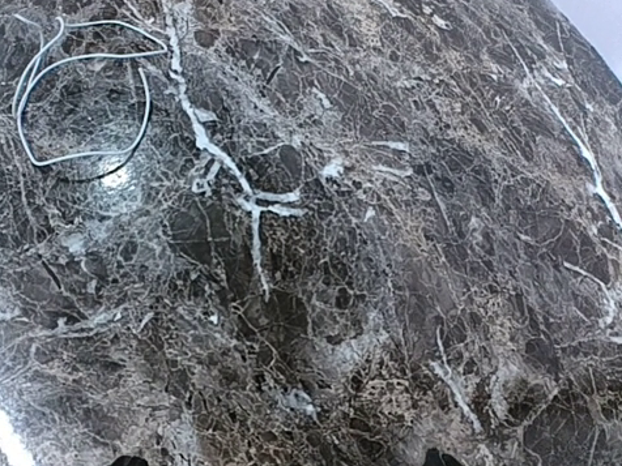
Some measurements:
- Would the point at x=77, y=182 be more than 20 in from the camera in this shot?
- No
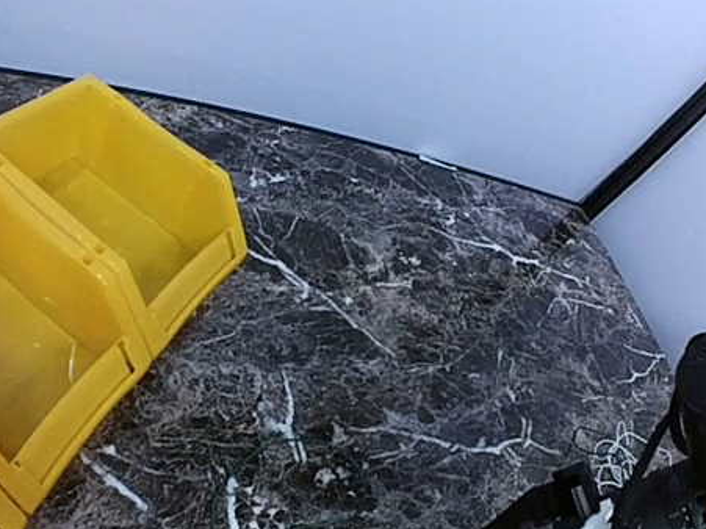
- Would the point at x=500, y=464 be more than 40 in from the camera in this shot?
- No
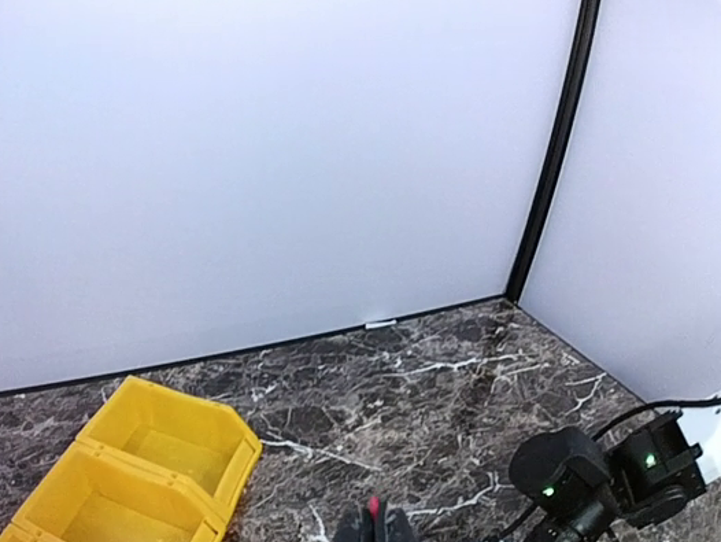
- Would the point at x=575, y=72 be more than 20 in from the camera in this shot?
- Yes
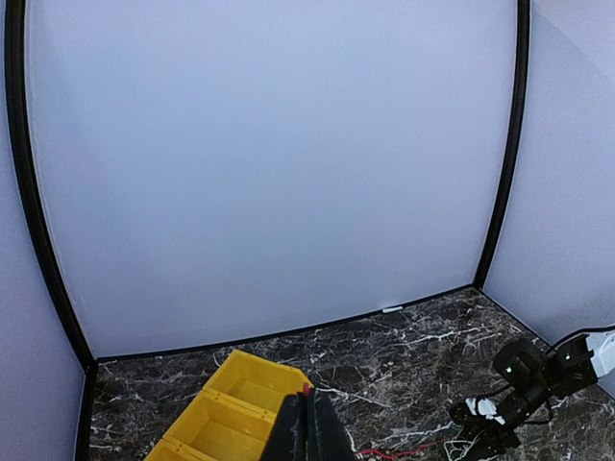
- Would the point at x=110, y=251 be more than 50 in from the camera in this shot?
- No
